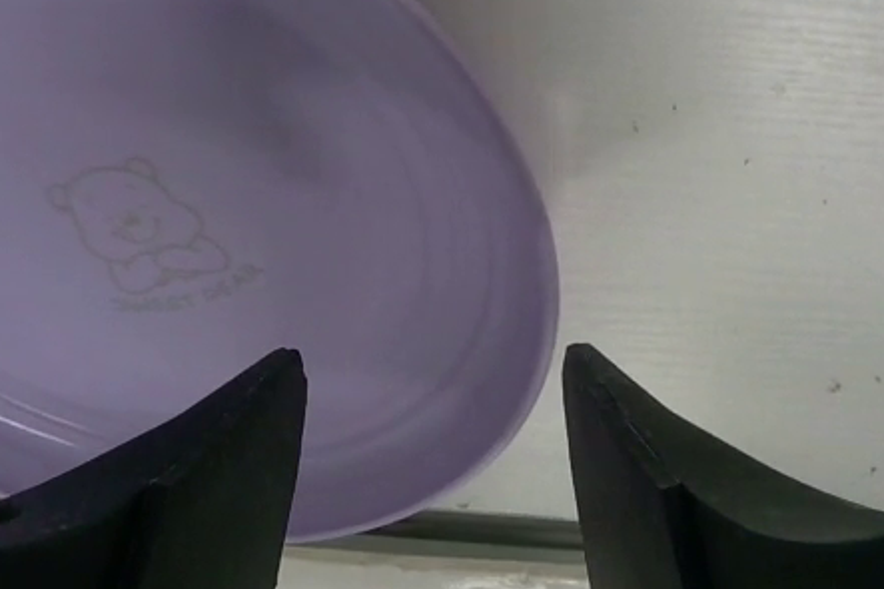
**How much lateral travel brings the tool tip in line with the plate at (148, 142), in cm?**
Left: 6.3 centimeters

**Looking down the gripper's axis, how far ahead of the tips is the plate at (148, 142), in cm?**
~4.9 centimeters

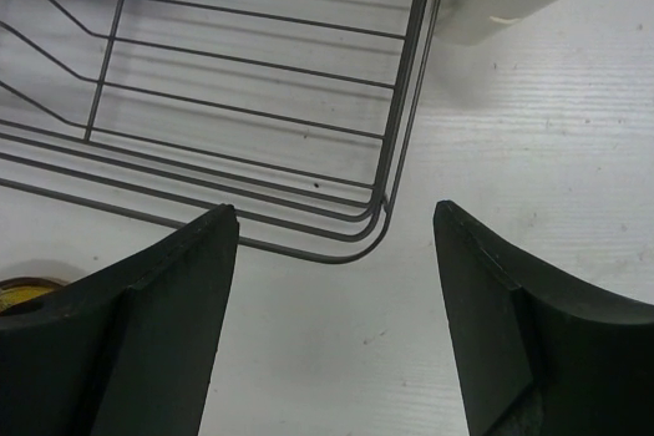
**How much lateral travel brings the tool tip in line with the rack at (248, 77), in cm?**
Left: 6.2 centimeters

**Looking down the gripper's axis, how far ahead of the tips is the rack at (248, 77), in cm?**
~16.4 centimeters

